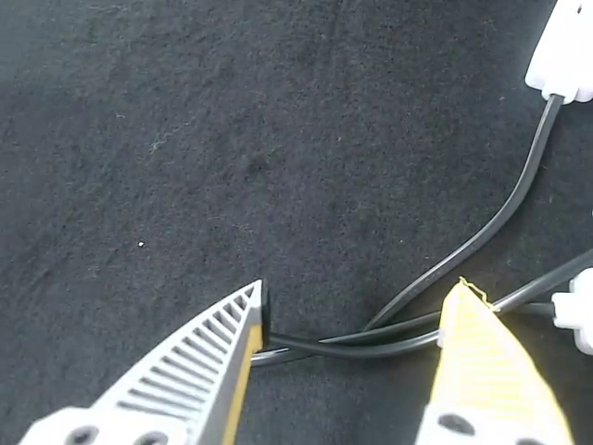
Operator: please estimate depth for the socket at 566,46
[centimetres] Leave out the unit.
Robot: 17.1
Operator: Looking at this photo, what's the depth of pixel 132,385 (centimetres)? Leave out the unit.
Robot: 8.9
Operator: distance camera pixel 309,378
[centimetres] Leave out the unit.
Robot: 16.6
